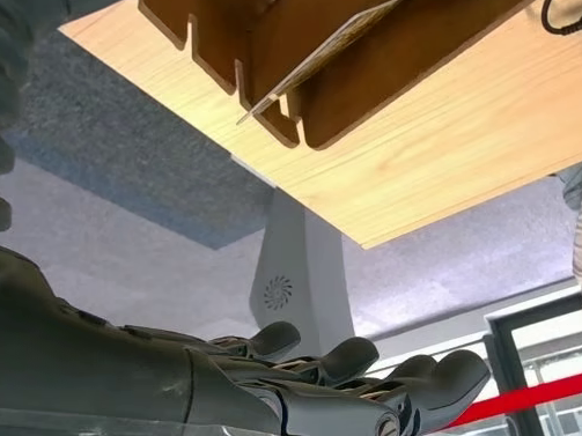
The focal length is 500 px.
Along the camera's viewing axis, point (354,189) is 0.51 m out.
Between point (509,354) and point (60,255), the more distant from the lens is point (509,354).
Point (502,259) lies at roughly 2.61 m from the camera.
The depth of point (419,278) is 2.71 m.
